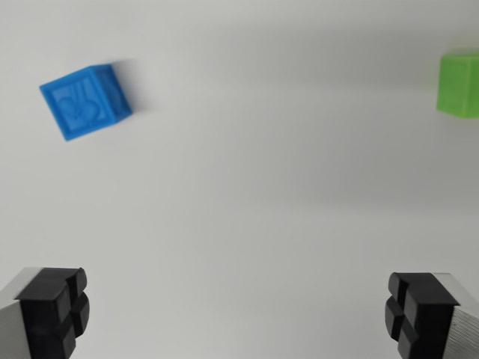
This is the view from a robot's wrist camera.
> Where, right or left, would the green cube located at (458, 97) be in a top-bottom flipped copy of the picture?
right
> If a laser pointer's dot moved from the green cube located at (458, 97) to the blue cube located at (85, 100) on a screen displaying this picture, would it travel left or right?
left
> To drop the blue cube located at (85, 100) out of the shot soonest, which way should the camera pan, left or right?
right
